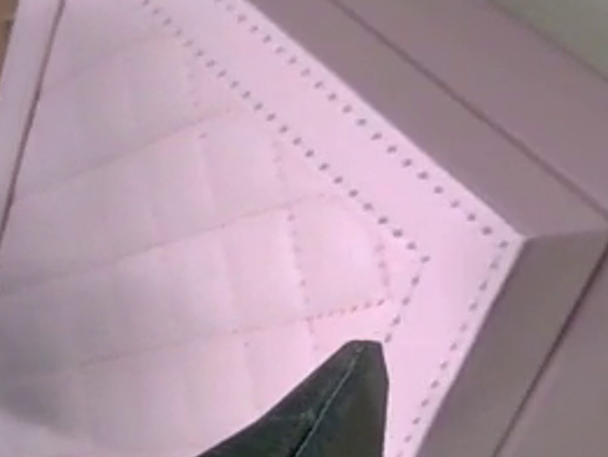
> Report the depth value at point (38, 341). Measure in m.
Close to 0.299 meters.
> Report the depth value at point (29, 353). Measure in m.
Close to 0.304 meters.
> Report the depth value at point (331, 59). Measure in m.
Close to 0.211 meters.
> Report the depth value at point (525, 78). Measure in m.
Close to 0.250 meters.
